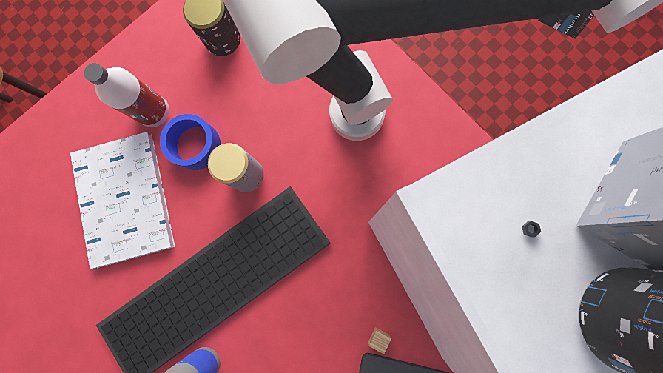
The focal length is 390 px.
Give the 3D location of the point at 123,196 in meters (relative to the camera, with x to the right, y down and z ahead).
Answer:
(-0.390, 0.019, 0.730)

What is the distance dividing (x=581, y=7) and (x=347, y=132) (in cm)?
39.0

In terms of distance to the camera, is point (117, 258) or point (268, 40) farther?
point (117, 258)

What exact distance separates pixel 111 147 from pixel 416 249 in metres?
0.663

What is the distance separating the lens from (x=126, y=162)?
0.739 m

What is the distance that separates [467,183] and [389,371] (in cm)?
51.8

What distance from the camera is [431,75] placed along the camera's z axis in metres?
1.586

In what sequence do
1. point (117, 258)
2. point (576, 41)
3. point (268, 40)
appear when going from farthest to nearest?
point (576, 41)
point (117, 258)
point (268, 40)

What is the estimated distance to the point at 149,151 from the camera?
739 mm

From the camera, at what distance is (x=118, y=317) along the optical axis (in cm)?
70.1

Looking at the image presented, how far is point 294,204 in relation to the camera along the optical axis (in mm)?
713

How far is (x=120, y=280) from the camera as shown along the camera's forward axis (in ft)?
2.385

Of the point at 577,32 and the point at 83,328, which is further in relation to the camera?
the point at 83,328

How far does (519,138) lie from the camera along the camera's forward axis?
271 millimetres

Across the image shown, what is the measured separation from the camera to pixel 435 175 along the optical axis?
27.0cm

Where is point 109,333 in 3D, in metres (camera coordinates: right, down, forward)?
(-0.399, 0.264, 0.698)

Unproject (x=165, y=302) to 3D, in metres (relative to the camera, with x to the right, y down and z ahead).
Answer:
(-0.300, 0.209, 0.701)

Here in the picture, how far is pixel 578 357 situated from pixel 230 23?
0.708 meters

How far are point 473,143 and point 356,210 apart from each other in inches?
10.03

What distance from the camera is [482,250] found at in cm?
26.2

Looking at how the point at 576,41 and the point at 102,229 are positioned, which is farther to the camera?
the point at 576,41

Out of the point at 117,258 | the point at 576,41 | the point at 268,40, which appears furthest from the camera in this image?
the point at 576,41

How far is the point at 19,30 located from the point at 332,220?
6.082ft
